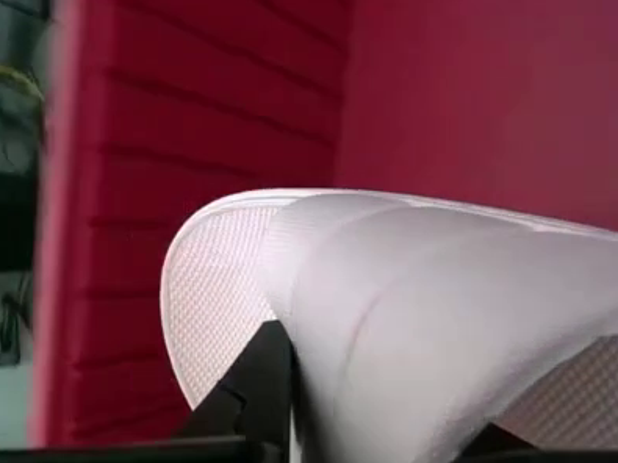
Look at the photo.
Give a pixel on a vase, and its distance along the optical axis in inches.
I don't see any vase in this image.
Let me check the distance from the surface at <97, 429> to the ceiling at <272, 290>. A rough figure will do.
This photo doesn't show any ceiling.
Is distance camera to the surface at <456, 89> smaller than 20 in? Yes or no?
Yes
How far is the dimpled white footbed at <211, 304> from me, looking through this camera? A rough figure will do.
Around 5 in.
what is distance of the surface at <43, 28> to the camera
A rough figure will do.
The depth is 95 in.
